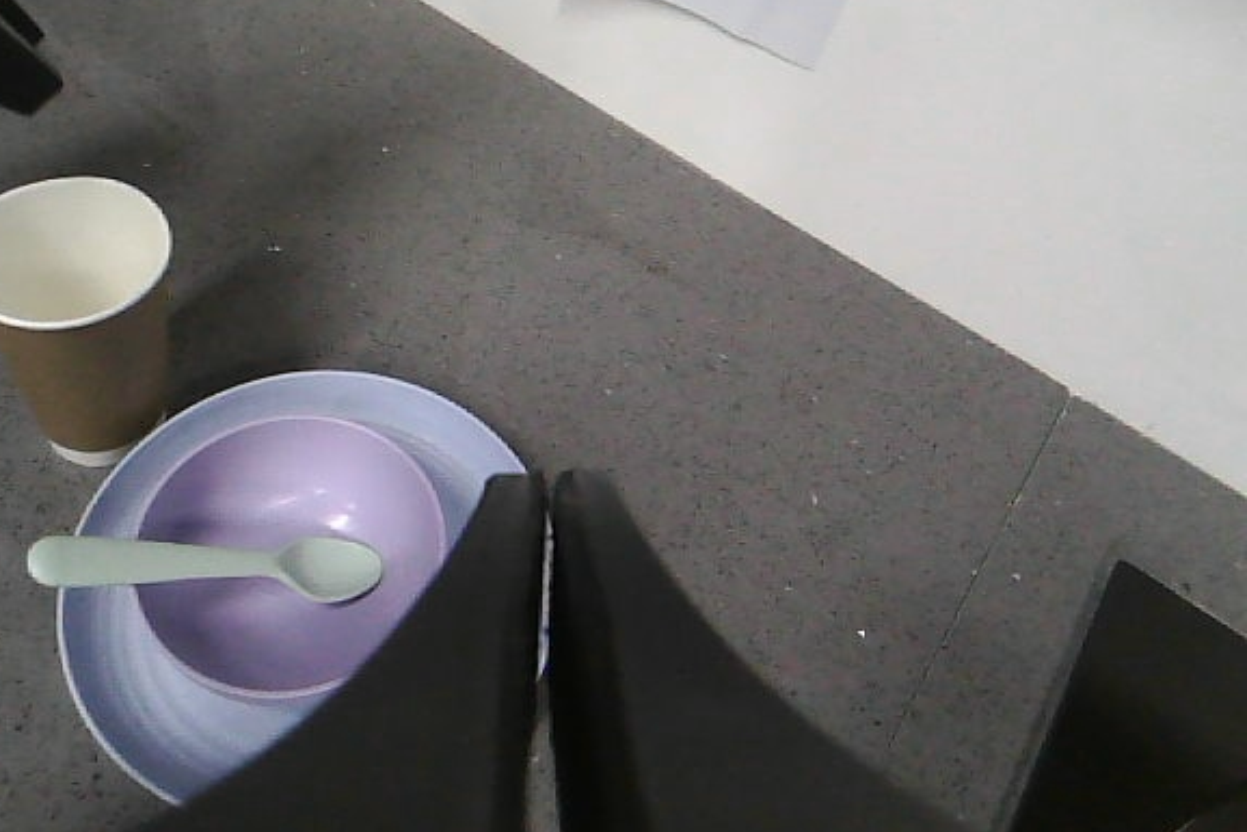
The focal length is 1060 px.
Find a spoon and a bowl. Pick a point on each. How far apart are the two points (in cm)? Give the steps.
Spoon: pixel (323, 567), depth ≈ 49.7 cm
Bowl: pixel (279, 480), depth ≈ 50.9 cm
Gap in the image plane ≈ 4.5 cm
Depth gap = 50.9 − 49.7 = 1.2 cm
Straight-line distance = √(gap in the image plane² + depth gap²) = √(4.5² + 1.2²) = 4.7 cm
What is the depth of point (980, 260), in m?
0.656
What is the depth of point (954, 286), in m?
0.679
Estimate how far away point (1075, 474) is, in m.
0.624
